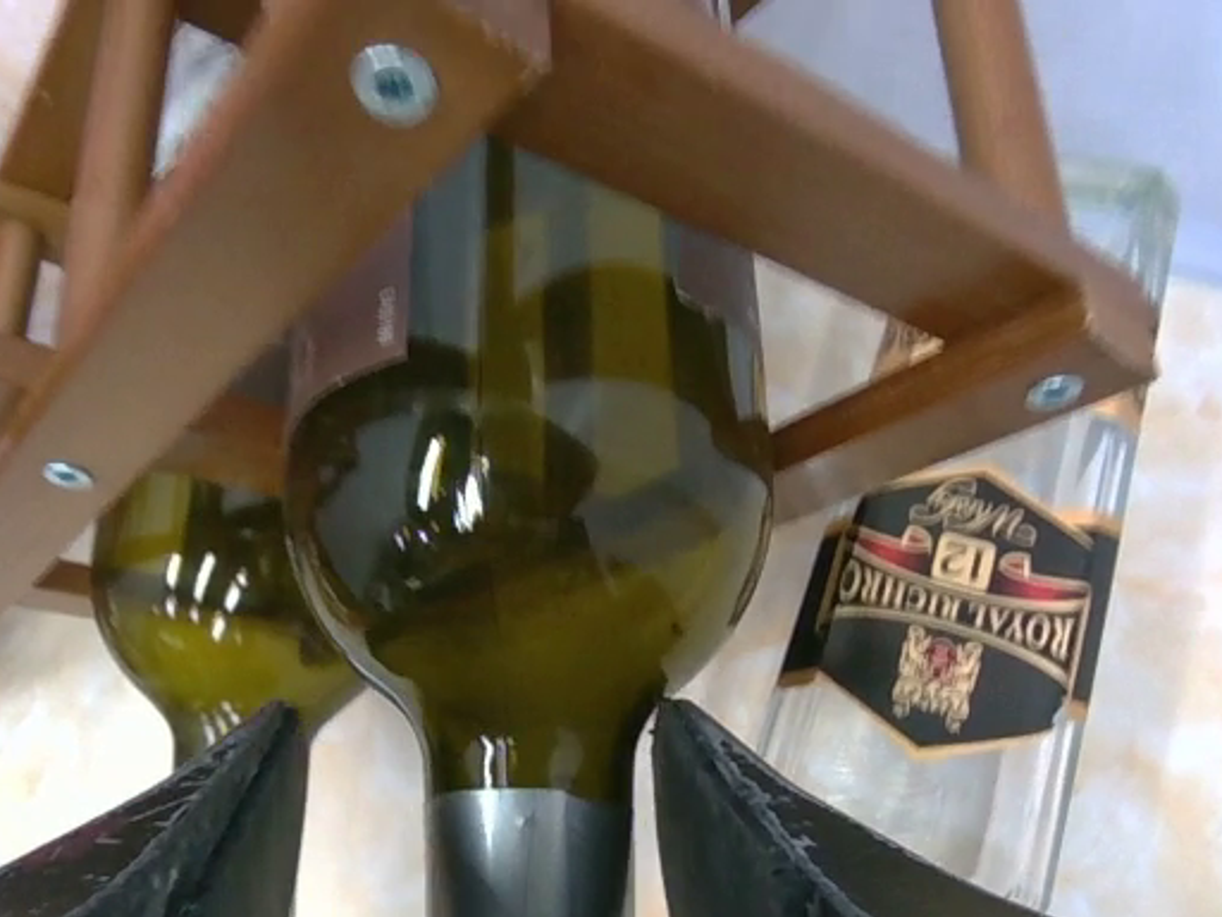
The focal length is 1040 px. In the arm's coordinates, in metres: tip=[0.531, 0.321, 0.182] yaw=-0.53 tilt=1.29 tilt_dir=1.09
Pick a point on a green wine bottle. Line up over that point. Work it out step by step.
Green wine bottle: at (223, 650)
Spot straight below the gripper: (481, 722)
Offset right in the image ≈ -0.069 m
Offset up in the image ≈ 0.035 m
Image right, in the arm's axes = (cos(yaw), sin(yaw)) = (cos(-0.53), sin(-0.53)) = (0.863, -0.506)
Image up, in the arm's axes = (-sin(yaw), cos(yaw)) = (0.506, 0.863)
Move = offset right × image right + offset up × image up = -0.069 × (0.863, -0.506) + 0.035 × (0.506, 0.863) = (-0.042, 0.065) m
New position = tip + move = (0.531, 0.321) + (-0.042, 0.065) = (0.489, 0.386) m
Distance to move = √((-0.042)² + 0.065²) = 0.077 m
Lined up to begin with (within 0.02 m)? 0.077 ≥ 0.02, so no
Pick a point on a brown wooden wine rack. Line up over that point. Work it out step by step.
Brown wooden wine rack: at (616, 84)
Spot straight below the gripper: (481, 722)
Offset right in the image ≈ 0.026 m
Offset up in the image ≈ 0.045 m
Image right, in the arm's axes = (cos(yaw), sin(yaw)) = (cos(-0.53), sin(-0.53)) = (0.863, -0.506)
Image up, in the arm's axes = (-sin(yaw), cos(yaw)) = (0.506, 0.863)
Move = offset right × image right + offset up × image up = 0.026 × (0.863, -0.506) + 0.045 × (0.506, 0.863) = (0.045, 0.026) m
New position = tip + move = (0.531, 0.321) + (0.045, 0.026) = (0.576, 0.347) m
Distance to move = √(0.045² + 0.026²) = 0.052 m
Lined up to begin with (within 0.02 m)? 0.052 ≥ 0.02, so no
